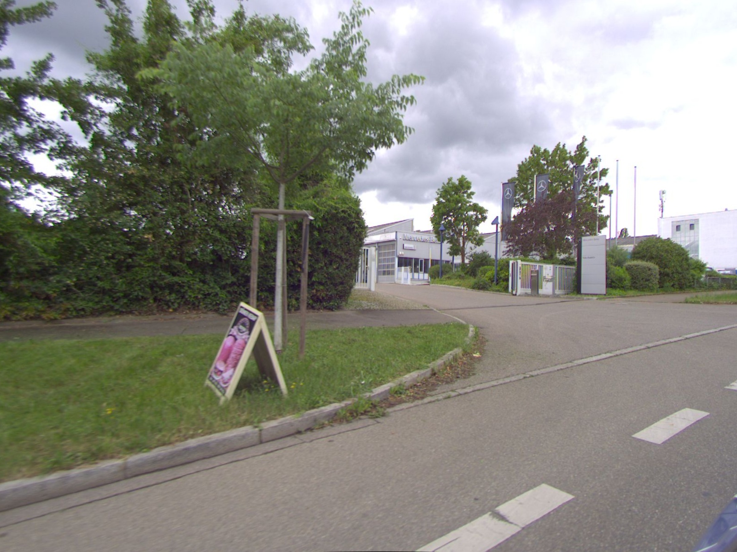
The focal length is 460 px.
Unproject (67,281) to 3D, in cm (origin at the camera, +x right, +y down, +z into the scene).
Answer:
(-574, 10, 892)

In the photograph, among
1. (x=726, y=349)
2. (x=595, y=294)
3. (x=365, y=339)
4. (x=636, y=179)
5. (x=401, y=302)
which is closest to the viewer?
(x=365, y=339)

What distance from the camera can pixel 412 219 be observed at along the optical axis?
63.0m

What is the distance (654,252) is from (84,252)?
2970 cm

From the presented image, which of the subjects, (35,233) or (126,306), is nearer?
(35,233)

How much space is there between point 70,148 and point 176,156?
15.8 ft

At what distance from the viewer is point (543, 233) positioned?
26.8 metres

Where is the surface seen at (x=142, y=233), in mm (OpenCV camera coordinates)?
(-4739, -851, 9740)

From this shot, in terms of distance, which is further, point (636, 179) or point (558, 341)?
point (636, 179)

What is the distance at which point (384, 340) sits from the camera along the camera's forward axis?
7833 millimetres

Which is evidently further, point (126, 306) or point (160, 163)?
point (160, 163)

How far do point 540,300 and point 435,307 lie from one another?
678 cm

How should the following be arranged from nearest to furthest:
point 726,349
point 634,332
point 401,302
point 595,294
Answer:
point 726,349 < point 634,332 < point 401,302 < point 595,294

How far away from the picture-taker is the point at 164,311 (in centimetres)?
1011

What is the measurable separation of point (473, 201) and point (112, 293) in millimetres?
27497

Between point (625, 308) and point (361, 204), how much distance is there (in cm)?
1108

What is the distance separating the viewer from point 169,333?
805 centimetres

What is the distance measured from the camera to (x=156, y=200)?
9709 mm

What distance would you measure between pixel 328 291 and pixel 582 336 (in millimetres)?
6372

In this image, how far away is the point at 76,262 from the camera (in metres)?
9.30

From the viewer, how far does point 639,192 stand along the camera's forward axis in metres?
33.8

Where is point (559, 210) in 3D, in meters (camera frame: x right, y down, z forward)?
(10.97, -3.63, 25.87)

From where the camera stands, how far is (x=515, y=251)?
28772 millimetres
